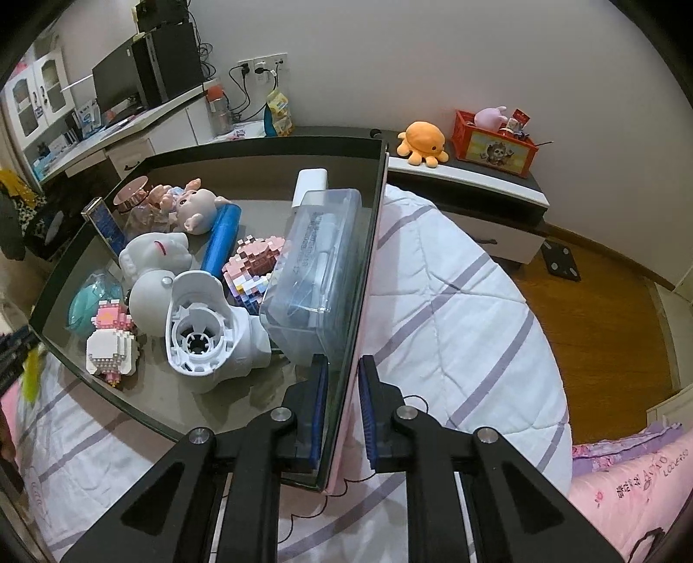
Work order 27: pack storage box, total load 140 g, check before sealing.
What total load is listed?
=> 140 g
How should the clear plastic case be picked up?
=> Grip it gently by its sides so the thin plastic doesn't get crushed.
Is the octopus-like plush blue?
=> No, it is orange.
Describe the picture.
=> A black gripper reaches toward an open box of toys and small items on a quilted white bedspread with grey stripes, with a desk and a low cabinet behind it.
Seen from the camera, which is farther off, the spot at x=159, y=419 or the spot at x=386, y=404? Use a full sentence.
=> Of the pair the spot at x=159, y=419 and the spot at x=386, y=404, the one farther out is the spot at x=159, y=419.
At what distance from the camera does the box wall seen at x=346, y=367 appear? Use a full sentence.
=> The box wall seen at x=346, y=367 appears at a camera distance of 9.3 cm.
Which sits further from the lens, the spot at x=442, y=352 or the spot at x=340, y=516? Use a full sentence.
=> Comparing how far the spot at x=340, y=516 and the spot at x=442, y=352 are from the camera, the farther is the spot at x=442, y=352.
